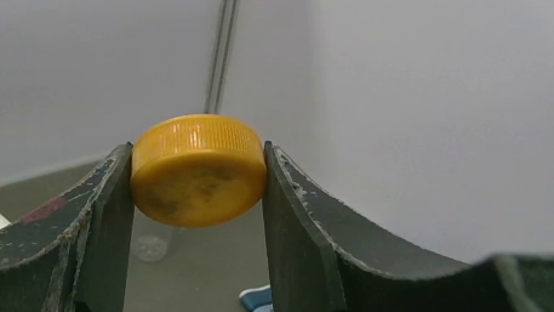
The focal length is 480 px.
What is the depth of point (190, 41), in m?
1.05
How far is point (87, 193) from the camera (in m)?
0.10
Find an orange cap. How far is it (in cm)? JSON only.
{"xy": [198, 164], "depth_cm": 11.8}
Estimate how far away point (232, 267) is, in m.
0.73
